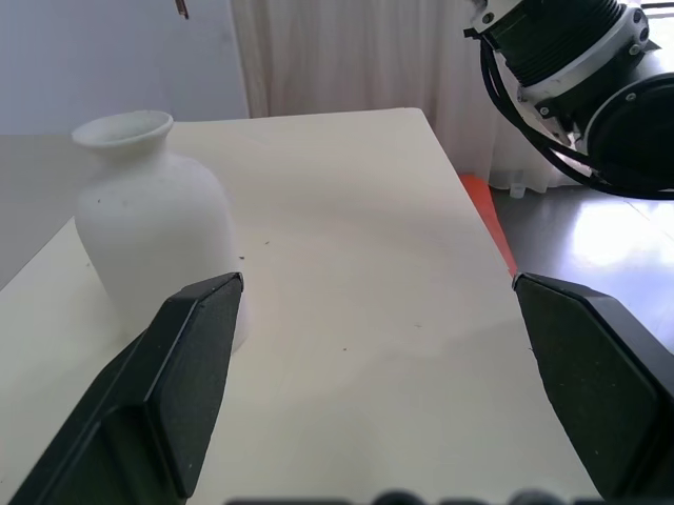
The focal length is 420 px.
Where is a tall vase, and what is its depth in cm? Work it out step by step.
Location: (153, 221)
Edges: (83, 244), (213, 176)
Apparent size = √((213 - 83)² + (244 - 176)²) = 147 px
Physical size ≈ 7.4 cm
Depth = focal length · physical size / apparent size = 420 · 7.4 / 147 = 21.1 cm
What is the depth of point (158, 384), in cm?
6.2
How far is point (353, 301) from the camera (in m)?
0.298
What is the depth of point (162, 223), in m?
0.207
